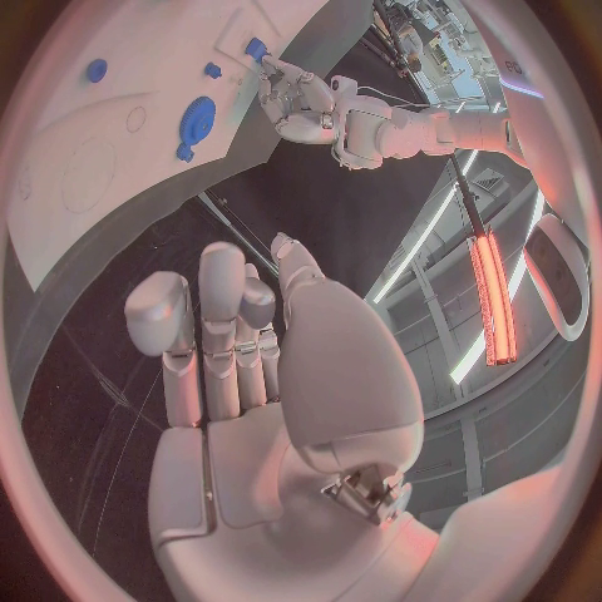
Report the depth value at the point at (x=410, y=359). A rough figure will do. Roughly 2.1 m.
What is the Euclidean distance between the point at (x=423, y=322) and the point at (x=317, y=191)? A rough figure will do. Roughly 2.3 m.
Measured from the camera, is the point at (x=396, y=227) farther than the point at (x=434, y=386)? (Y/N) N.
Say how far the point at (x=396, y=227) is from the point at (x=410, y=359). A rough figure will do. Roughly 1.9 m.
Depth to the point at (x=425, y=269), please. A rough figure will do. Roughly 2.3 m.
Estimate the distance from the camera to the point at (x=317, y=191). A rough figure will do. Roughly 0.9 m.
